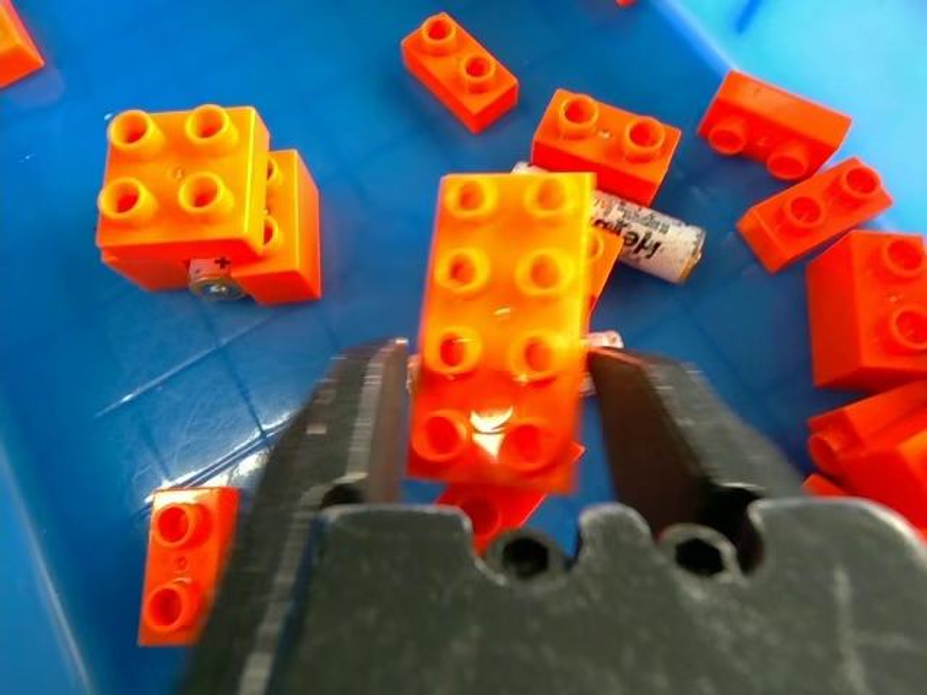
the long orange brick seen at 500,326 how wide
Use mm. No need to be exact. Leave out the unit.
32

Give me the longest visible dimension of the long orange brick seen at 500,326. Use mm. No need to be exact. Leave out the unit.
64

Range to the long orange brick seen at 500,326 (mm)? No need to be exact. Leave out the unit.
111

